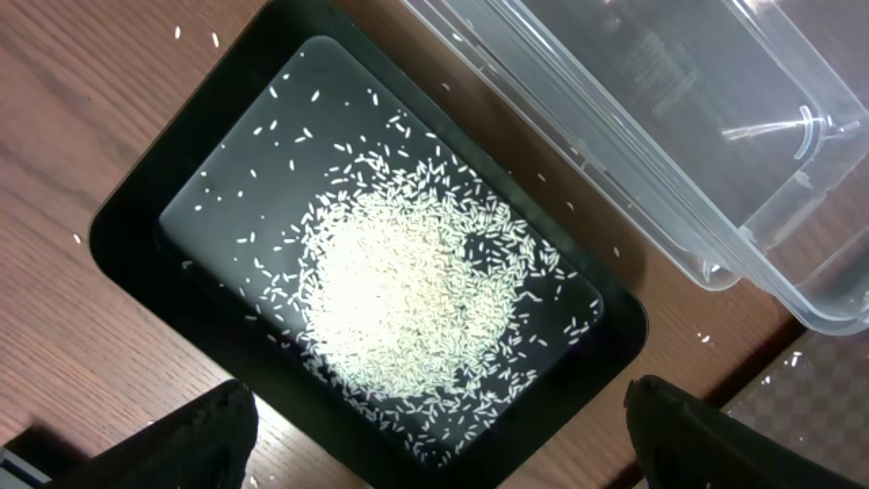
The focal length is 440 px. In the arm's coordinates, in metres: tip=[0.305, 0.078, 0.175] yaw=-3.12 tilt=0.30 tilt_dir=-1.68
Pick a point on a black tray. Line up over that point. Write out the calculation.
Black tray: pixel (137, 257)
Where the gripper would land: (423, 254)
Gap right in the image: about -0.169 m
Gap up in the image: about -0.001 m
Image right, in the arm's axes = (cos(yaw), sin(yaw)) = (cos(-3.12), sin(-3.12)) = (-1.000, -0.022)
Image up, in the arm's axes = (-sin(yaw), cos(yaw)) = (0.022, -1.000)
Move = gap right * image right + gap up * image up = -0.169 * (-1.000, -0.022) + (-0.001) * (0.022, -1.000) = (0.169, 0.005) m
New position = tip + move = (0.305, 0.078) + (0.169, 0.005) = (0.474, 0.083) m
Length of the move = sqrt(0.169^2 + 0.005^2) = 0.169 m
Lined up before moving (within 0.02 m)? 0.169 >= 0.02, so no
